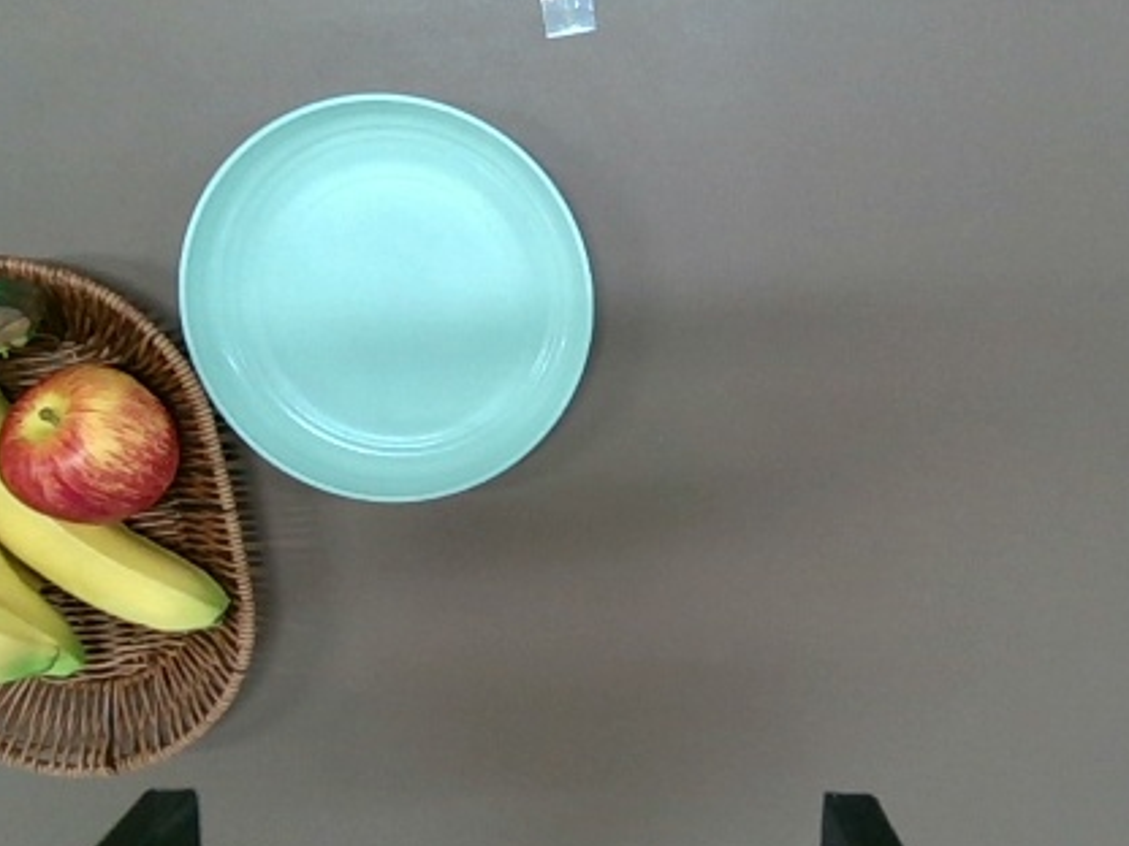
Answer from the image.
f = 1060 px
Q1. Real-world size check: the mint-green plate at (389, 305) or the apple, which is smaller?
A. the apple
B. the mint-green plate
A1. A. the apple

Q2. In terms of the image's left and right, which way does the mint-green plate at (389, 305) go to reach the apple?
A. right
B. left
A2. B. left

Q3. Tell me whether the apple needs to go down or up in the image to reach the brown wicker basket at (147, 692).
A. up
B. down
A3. B. down

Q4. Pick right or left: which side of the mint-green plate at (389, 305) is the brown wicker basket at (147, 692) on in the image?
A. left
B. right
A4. A. left

